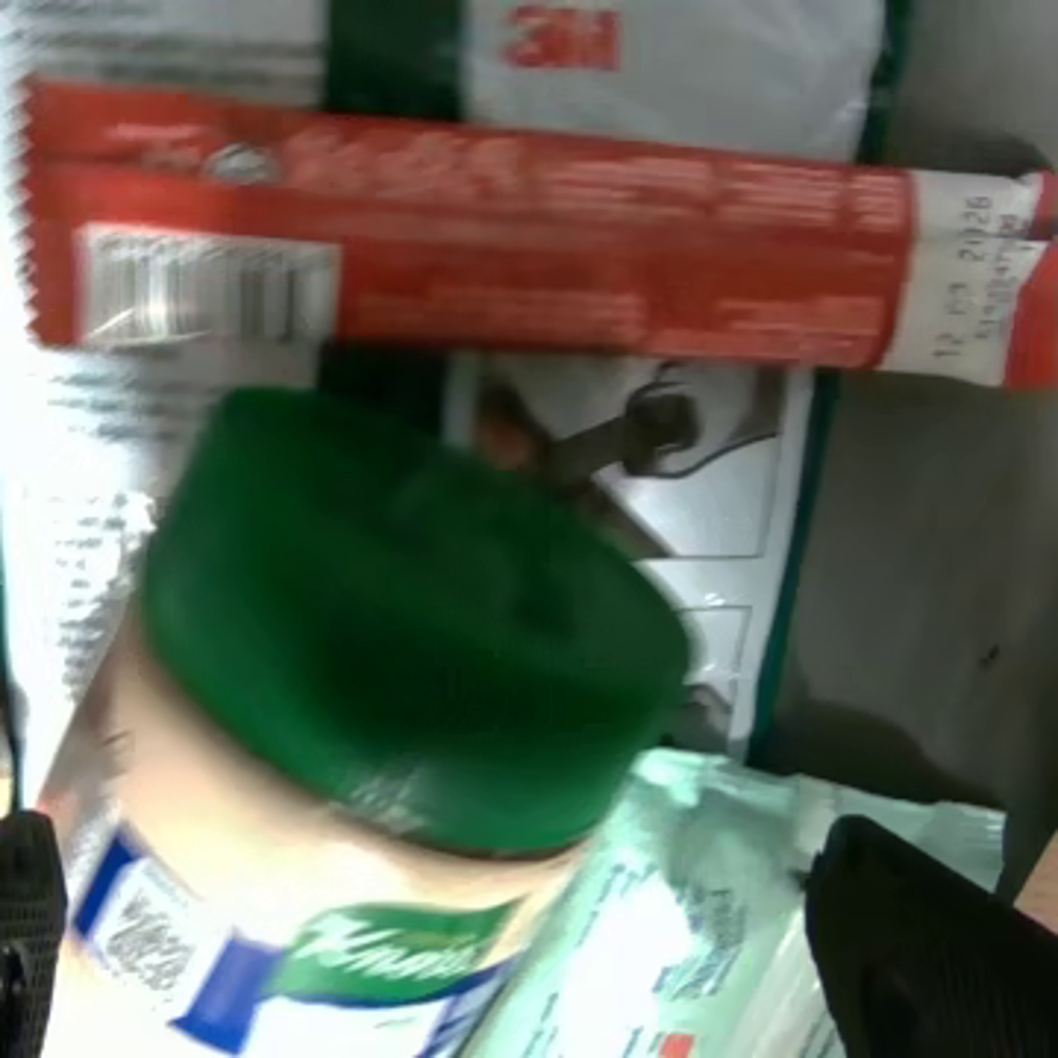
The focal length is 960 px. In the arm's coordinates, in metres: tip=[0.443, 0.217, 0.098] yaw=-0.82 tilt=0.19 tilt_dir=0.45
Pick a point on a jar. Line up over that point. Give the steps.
Jar: at (380, 700)
Spot straight below the gripper: (421, 865)
Offset right in the image ≈ -0.004 m
Offset up in the image ≈ 0.018 m
Image right, in the arm's axes = (cos(yaw), sin(yaw)) = (cos(-0.82), sin(-0.82)) = (0.682, -0.731)
Image up, in the arm's axes = (-sin(yaw), cos(yaw)) = (0.731, 0.682)
Move = offset right × image right + offset up × image up = -0.004 × (0.682, -0.731) + 0.018 × (0.731, 0.682) = (0.010, 0.015) m
Target = tip + move = (0.443, 0.217) + (0.010, 0.015) = (0.453, 0.232) m
Distance to move = √(0.010² + 0.015²) = 0.018 m
Already lined up (within 0.02 m)? 0.018 < 0.02, so yes
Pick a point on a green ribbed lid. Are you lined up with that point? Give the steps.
Green ribbed lid: at (418, 642)
Spot straight below the gripper: (421, 865)
Offset right in the image ≈ 0.000 m
Offset up in the image ≈ 0.023 m
Image right, in the arm's axes = (cos(yaw), sin(yaw)) = (cos(-0.82), sin(-0.82)) = (0.682, -0.731)
Image up, in the arm's axes = (-sin(yaw), cos(yaw)) = (0.731, 0.682)
Move = offset right × image right + offset up × image up = 0.000 × (0.682, -0.731) + 0.023 × (0.731, 0.682) = (0.017, 0.016) m
Target = tip + move = (0.443, 0.217) + (0.017, 0.016) = (0.460, 0.233) m
Distance to move = √(0.017² + 0.016²) = 0.023 m
Lined up (within 0.02 m)? 0.023 ≥ 0.02, so no
